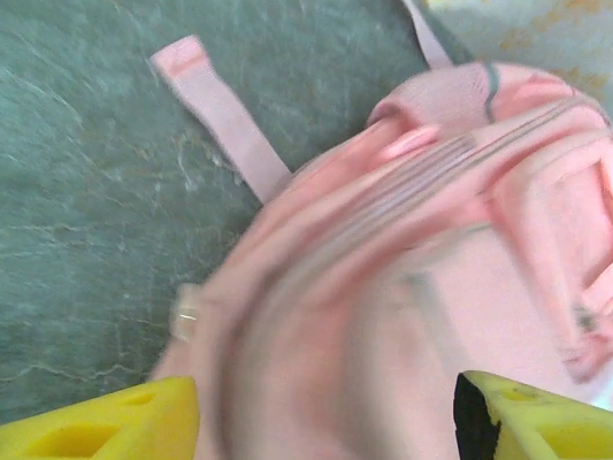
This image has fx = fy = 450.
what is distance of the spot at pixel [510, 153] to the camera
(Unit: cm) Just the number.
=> 24.8
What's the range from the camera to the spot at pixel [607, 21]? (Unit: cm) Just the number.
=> 31.6
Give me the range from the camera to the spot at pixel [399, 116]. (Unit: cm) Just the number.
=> 25.4
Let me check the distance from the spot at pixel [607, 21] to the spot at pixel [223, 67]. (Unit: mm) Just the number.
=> 281
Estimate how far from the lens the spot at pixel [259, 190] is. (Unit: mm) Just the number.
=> 229
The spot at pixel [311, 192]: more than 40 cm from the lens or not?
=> no
